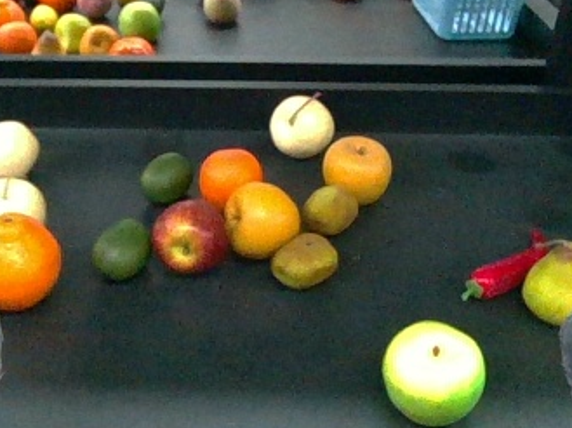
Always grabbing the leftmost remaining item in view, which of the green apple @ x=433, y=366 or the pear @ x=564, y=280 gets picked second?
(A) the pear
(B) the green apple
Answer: A
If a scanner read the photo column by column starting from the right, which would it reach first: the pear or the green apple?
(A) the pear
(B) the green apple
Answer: A
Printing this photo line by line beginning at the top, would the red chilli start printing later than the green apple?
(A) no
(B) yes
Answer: A
